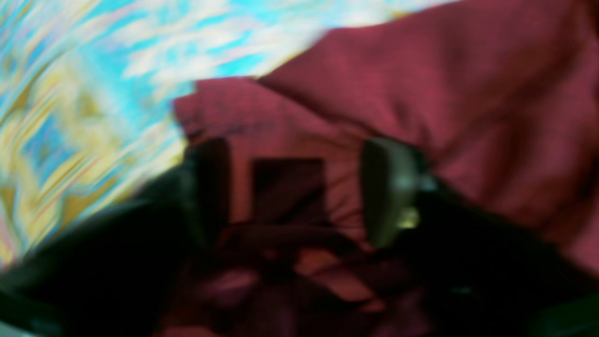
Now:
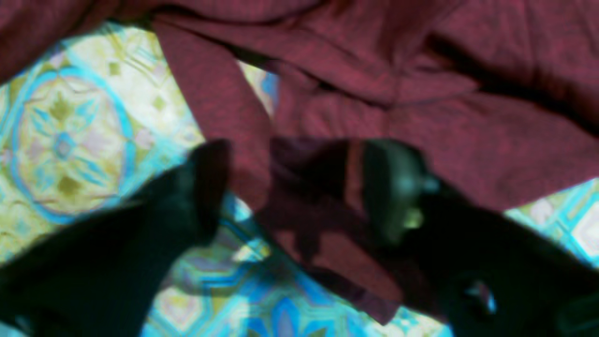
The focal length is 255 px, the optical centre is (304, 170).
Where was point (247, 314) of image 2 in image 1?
out of view
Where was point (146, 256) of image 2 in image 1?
on the gripper
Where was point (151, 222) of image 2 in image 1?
on the gripper
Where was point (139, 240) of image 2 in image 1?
on the gripper
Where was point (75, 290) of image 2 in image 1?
on the gripper
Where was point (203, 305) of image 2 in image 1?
out of view
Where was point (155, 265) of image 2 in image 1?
on the gripper
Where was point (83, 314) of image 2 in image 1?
on the gripper
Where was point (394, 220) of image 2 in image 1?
on the gripper
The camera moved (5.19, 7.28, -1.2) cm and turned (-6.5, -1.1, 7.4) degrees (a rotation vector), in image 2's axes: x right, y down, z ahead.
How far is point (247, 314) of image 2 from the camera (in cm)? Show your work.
Match in image 1: out of view, so can't triangulate
Estimated depth ≈ 14.0 cm
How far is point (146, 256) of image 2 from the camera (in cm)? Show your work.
Match in image 1: it moves with the camera, so can't triangulate
Estimated depth ≈ 6.8 cm
